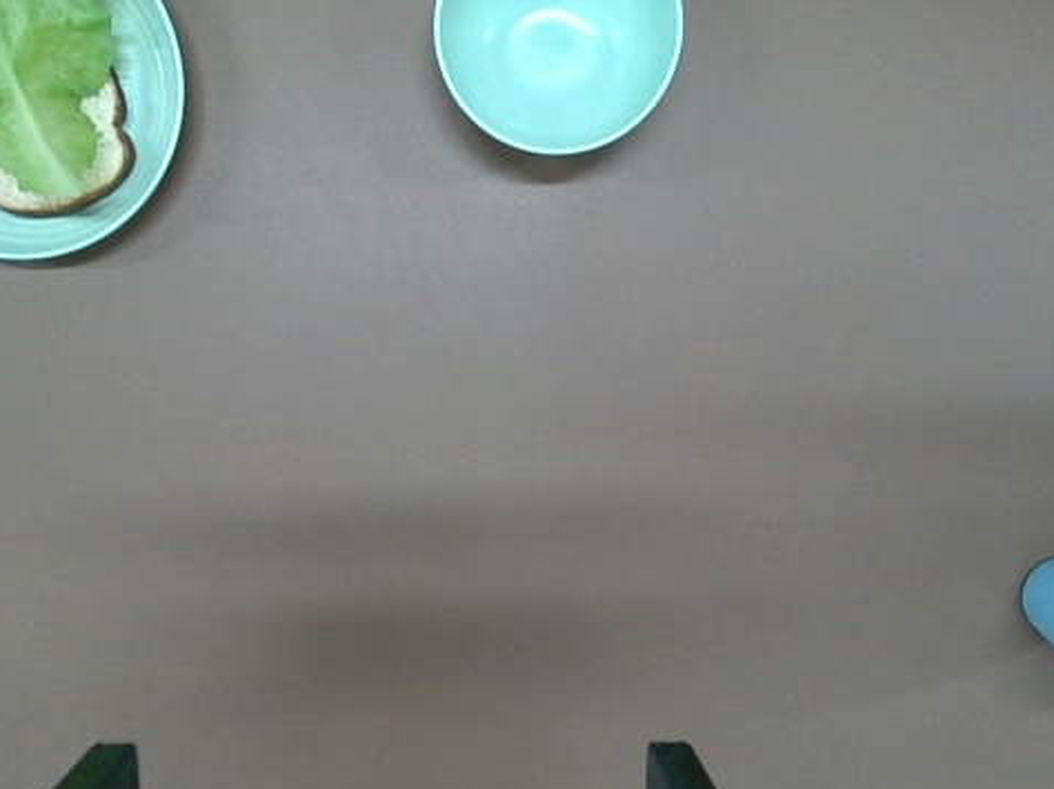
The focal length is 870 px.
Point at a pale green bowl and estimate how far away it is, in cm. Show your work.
Position in the image: (559, 16)
Edges: (434, 24), (681, 24)
Apparent size = 681 - 434 = 247 px
True size ~ 13.7 cm
Depth = focal length * true size / apparent size = 870 * 13.7 / 247 = 48.3 cm
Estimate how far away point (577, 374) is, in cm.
54.4
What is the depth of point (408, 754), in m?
0.576
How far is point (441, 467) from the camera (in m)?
0.551
